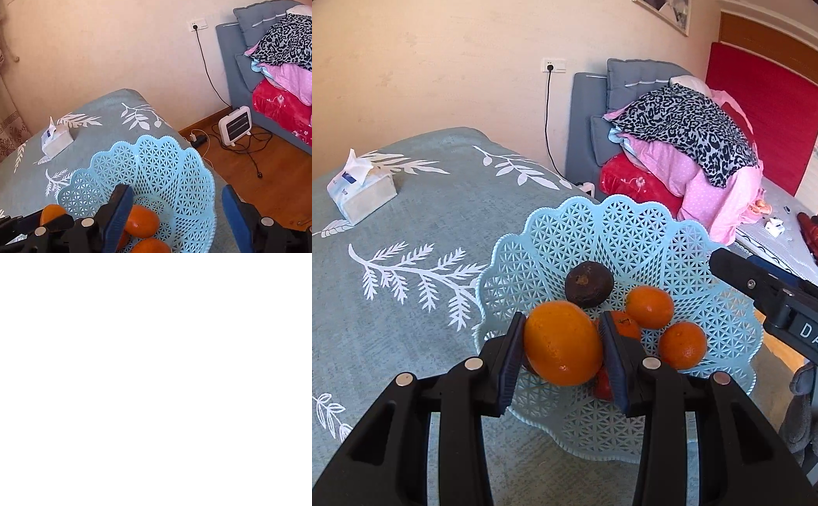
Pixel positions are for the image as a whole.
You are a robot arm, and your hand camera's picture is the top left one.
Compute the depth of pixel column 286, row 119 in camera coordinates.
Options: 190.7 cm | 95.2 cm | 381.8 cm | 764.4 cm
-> 95.2 cm
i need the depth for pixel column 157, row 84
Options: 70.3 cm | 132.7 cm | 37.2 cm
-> 132.7 cm
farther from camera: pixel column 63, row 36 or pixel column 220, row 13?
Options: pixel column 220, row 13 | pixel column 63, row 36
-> pixel column 220, row 13
